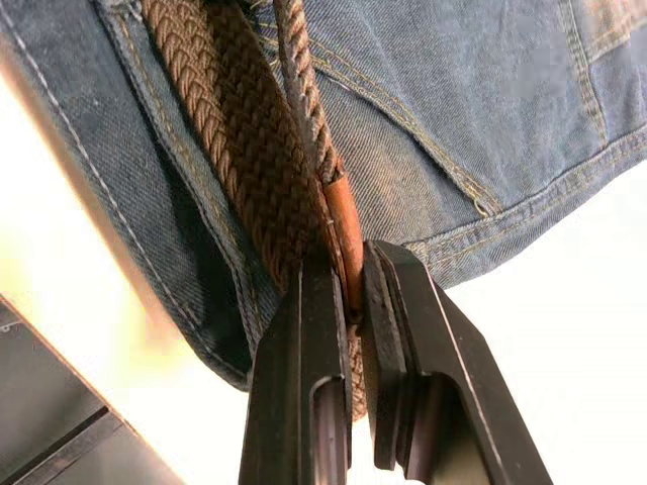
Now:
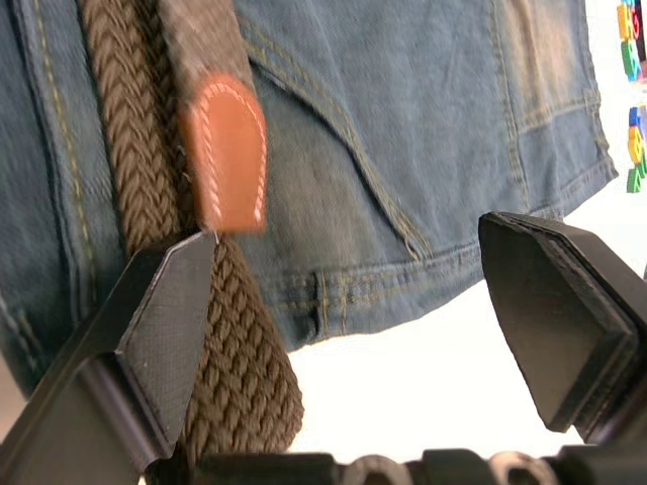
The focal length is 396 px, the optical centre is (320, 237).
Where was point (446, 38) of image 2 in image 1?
out of view
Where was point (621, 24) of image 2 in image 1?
out of view
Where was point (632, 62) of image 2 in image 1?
out of view
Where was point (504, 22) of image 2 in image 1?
out of view
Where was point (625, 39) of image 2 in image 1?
out of view
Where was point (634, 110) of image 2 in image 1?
out of view
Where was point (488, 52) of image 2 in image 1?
out of view
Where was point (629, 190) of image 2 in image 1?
out of view
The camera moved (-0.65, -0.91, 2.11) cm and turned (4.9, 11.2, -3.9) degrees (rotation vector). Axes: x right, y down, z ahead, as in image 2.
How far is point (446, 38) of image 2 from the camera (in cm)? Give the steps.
In image 1: out of view, so can't triangulate
Depth ≈ 19.8 cm
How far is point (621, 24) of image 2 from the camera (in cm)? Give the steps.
In image 1: out of view, so can't triangulate
Depth ≈ 51.1 cm
